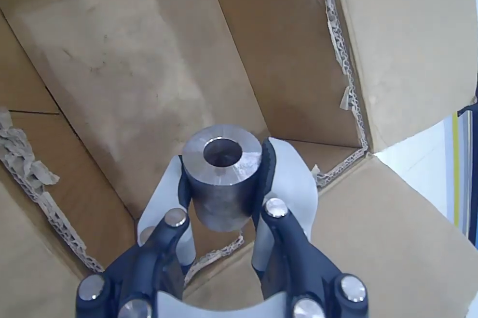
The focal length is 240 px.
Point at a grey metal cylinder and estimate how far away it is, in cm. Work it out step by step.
Position in the image: (221, 158)
Edges: (221, 125), (221, 231)
Apparent size = 231 - 125 = 106 px
Physical size ≈ 5.6 cm
Depth = focal length · physical size / apparent size = 240 · 5.6 / 106 = 12.7 cm
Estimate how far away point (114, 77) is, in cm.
25.8
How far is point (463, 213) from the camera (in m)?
1.993
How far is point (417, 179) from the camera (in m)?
1.636
